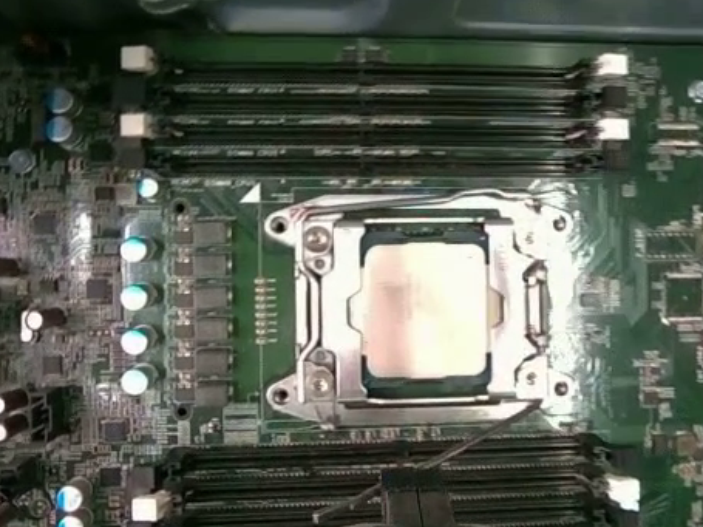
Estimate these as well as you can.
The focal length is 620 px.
* **camera range to the metal-framed socket seen at (311,325) (centimeters):** 19.9
* **the green motherboard seen at (658,295) depth (from camera) (centimeters):** 20.8
* **camera range to the spot at pixel (136,376) (centimeters):** 19.3
* **the spot at pixel (569,323) depth from viewpoint (centimeters):** 20.6
* **distance from camera to the spot at pixel (598,251) (centimeters):** 20.7
